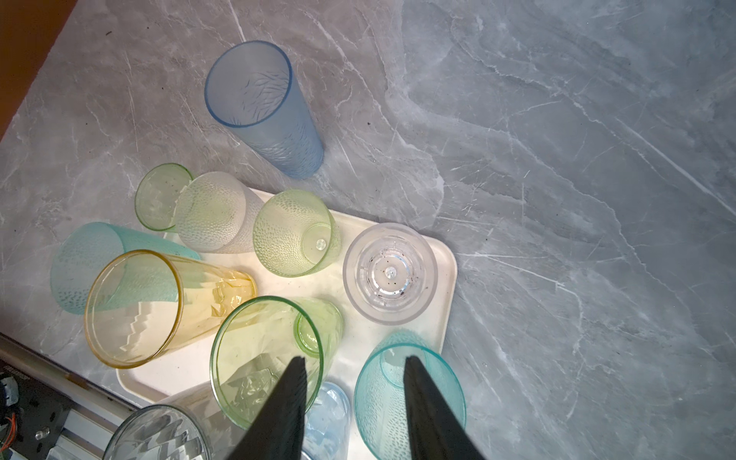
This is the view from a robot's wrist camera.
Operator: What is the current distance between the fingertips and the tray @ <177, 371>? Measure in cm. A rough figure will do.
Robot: 35
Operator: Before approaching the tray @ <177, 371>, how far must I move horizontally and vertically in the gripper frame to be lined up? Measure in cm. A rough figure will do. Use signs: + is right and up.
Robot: [-23, -22]
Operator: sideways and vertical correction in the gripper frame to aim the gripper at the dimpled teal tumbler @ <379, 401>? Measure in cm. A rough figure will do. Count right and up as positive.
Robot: [2, -11]
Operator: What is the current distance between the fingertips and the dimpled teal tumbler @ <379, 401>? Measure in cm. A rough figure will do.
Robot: 12
